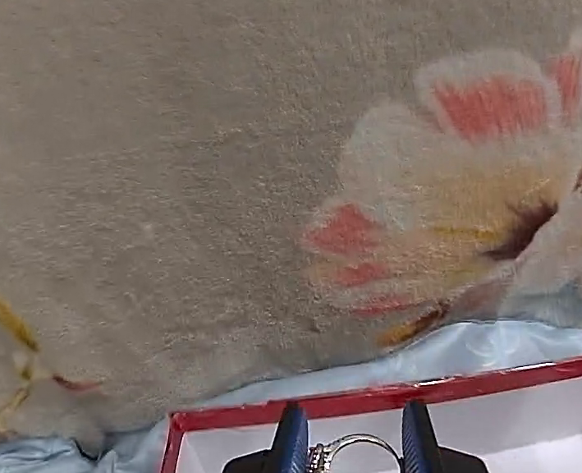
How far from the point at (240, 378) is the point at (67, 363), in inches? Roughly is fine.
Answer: 5 in
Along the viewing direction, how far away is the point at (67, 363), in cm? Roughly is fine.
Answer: 34 cm
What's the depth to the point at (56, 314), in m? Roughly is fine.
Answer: 0.32 m
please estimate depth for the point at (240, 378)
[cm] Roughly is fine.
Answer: 37 cm
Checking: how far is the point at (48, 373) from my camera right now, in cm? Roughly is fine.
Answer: 35 cm
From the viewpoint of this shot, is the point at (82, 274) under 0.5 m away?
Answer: yes
